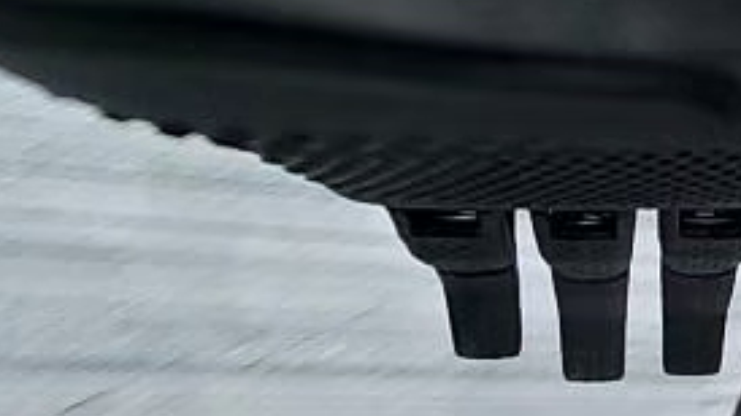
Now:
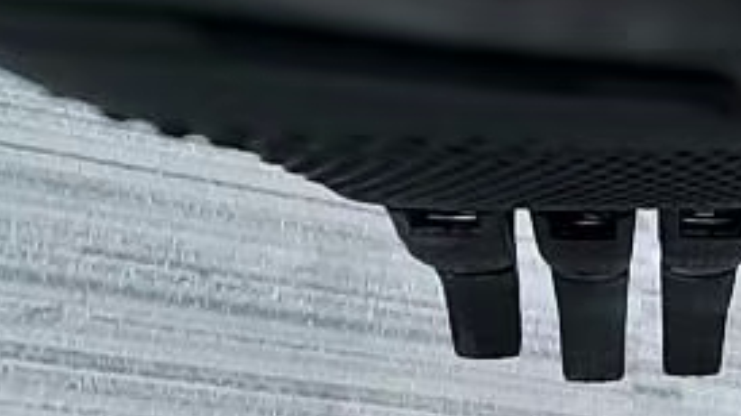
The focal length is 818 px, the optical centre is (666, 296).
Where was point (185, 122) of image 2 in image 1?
on the gripper
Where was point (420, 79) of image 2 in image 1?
on the gripper
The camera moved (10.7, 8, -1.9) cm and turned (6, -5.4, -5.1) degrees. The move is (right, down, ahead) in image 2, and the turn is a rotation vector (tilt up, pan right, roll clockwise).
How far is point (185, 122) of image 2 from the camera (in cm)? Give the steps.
Match in image 1: it moves with the camera, so can't triangulate
Depth ≈ 6.8 cm
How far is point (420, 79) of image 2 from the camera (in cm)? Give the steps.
Match in image 1: it moves with the camera, so can't triangulate
Depth ≈ 6.3 cm
